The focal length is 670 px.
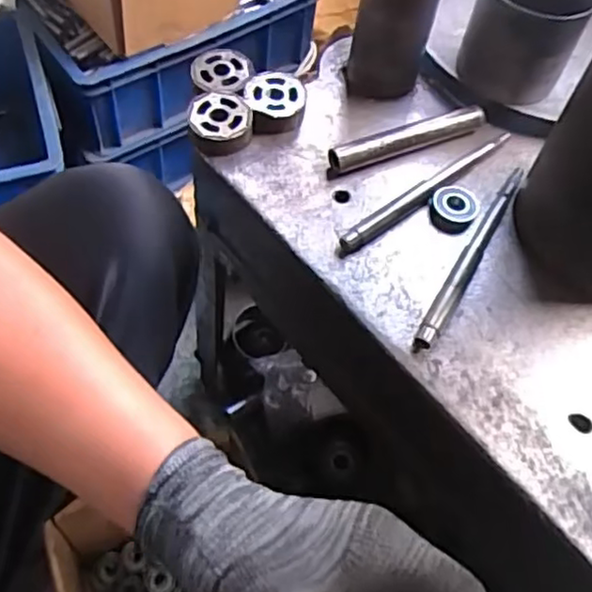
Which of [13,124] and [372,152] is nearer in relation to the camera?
[372,152]

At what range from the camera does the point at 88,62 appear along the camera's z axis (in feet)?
2.551

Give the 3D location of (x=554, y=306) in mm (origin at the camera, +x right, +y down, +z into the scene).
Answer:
(181, 5, 479)

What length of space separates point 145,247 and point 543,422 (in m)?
0.272

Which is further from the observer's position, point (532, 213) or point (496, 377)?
point (532, 213)

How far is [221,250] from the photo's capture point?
593 mm

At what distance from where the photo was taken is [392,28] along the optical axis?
19.96 inches

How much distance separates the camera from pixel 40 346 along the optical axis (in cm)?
34.1

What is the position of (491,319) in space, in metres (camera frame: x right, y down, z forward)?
(0.133, 0.013, 0.468)

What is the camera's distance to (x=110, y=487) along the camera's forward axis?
0.337 m

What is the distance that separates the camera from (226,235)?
0.561 meters

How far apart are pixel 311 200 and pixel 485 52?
18.4 centimetres

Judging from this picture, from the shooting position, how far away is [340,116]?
556 mm

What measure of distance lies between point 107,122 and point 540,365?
623 millimetres

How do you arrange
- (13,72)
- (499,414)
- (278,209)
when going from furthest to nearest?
1. (13,72)
2. (278,209)
3. (499,414)

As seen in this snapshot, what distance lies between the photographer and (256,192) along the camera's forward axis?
50.7cm

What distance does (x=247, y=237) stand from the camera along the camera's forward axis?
1.756ft

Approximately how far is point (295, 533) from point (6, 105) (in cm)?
77.1

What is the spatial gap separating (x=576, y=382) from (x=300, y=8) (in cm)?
66.6

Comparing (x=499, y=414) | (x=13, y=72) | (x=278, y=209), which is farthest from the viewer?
(x=13, y=72)

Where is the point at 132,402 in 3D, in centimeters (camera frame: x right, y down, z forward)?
(-8.5, 5.3, 35.1)

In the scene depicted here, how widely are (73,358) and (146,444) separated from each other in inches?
2.27

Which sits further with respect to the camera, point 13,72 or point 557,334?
point 13,72
